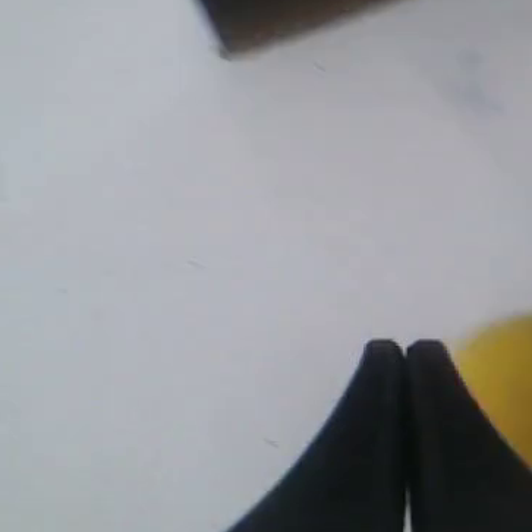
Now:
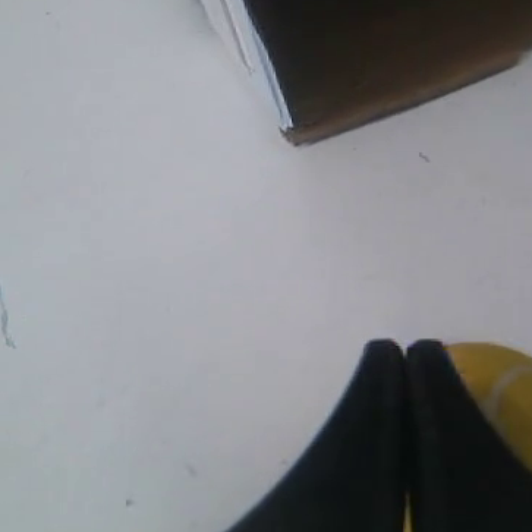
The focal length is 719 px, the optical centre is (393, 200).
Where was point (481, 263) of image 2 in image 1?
[354, 151]
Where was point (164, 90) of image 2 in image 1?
[139, 20]
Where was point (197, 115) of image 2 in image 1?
[161, 40]
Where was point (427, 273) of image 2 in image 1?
[312, 159]
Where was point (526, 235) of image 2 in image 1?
[394, 130]
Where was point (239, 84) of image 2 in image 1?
[198, 14]
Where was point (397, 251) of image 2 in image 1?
[294, 143]
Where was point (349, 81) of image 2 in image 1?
[277, 10]
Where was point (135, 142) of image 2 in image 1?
[112, 63]
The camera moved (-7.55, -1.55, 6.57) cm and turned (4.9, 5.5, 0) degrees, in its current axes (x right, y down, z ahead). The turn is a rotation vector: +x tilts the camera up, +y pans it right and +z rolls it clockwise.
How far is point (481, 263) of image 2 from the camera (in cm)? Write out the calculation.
In image 1: (354, 151)
Lens distortion: small
Without the rotation = (354, 151) rotated by (-4.9, -5.5, 0) degrees = (284, 212)
Parallax in x = 284 − 481 = -197 px
Pixels from centre = 284 − 393 = -109 px
Depth = (focal length × move right − pixels from centre × move ahead) ÷ parallax = (719 × (-7.55) − (-109) × 6.57) ÷ (-197) = (-5428.45 − (-716.13)) ÷ (-197) = -4712.32 ÷ (-197) = 23.9 cm
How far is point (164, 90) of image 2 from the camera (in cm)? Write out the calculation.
In image 1: (139, 20)
Lens distortion: small
Without the rotation = (139, 20) rotated by (-4.9, -5.5, 0) degrees = (64, 78)
Parallax in x = 64 − 164 = -100 px
Pixels from centre = 64 − 393 = -329 px
Depth = (focal length × move right − pixels from centre × move ahead) ÷ parallax = (719 × (-7.55) − (-329) × 6.57) ÷ (-100) = (-5428.45 − (-2161.53)) ÷ (-100) = -3266.92 ÷ (-100) = 32.7 cm
